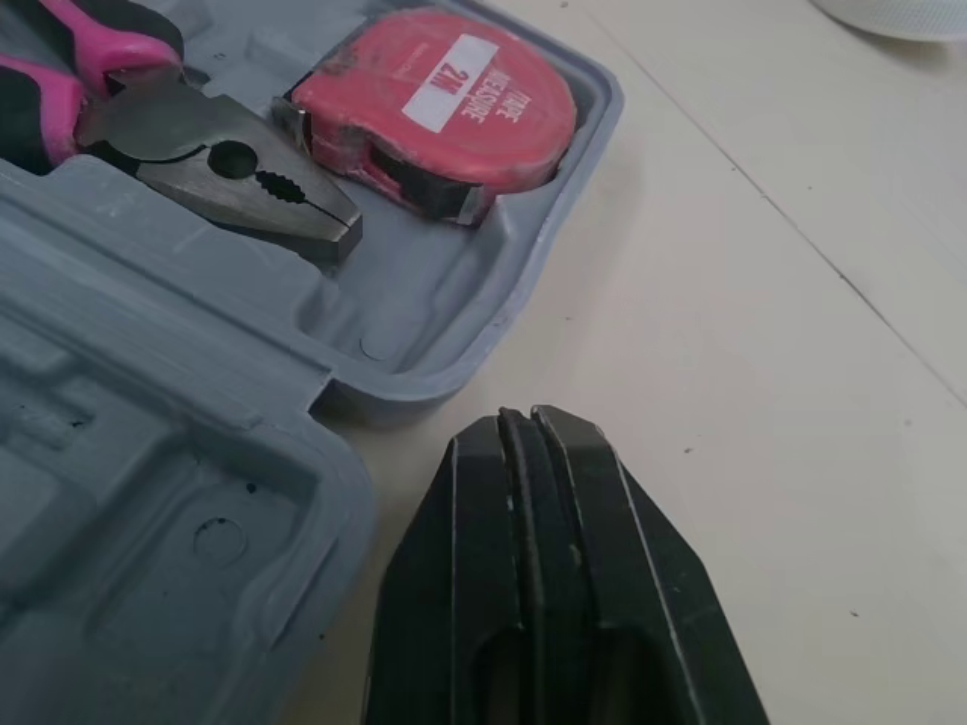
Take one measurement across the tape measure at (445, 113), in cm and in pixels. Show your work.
True span ~ 5.6 cm
Endpoints: (329, 57), (554, 166)
Span in pixels = sqrt((554 - 329)**2 + (166 - 57)**2) = 250 px
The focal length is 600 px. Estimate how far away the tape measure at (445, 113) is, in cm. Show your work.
Distance from the camera = focal length * true span / span in pixels = 600 * 5.6 / 250 = 13.4 cm
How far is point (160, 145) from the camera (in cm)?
11.2
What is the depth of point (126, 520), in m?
0.085
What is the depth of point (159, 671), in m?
0.077
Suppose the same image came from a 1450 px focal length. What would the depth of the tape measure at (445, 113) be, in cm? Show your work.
Distance from the camera = focal length * true span / span in pixels = 1450 * 5.6 / 250 = 32.5 cm
